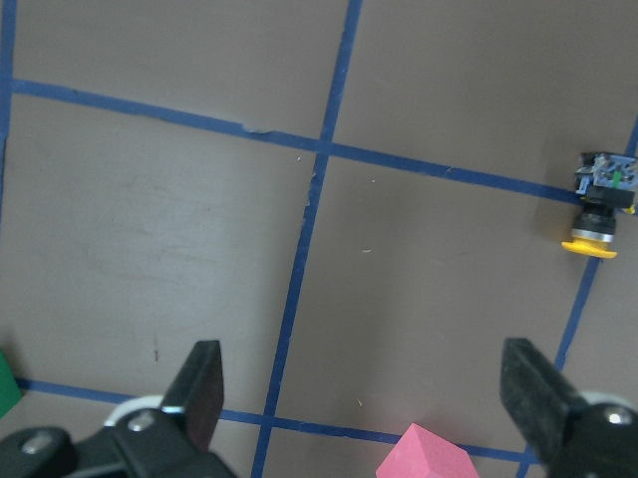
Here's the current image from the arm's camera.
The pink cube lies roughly 26 centimetres from the fingertips.
